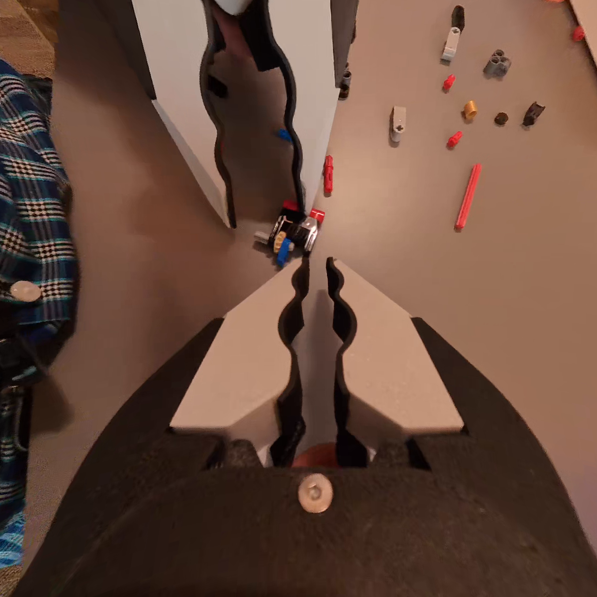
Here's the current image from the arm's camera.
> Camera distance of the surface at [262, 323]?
9 centimetres
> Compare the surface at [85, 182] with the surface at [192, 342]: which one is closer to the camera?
the surface at [192, 342]
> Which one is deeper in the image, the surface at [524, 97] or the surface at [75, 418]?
the surface at [524, 97]
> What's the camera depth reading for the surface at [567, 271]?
17 centimetres
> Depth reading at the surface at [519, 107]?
19 centimetres
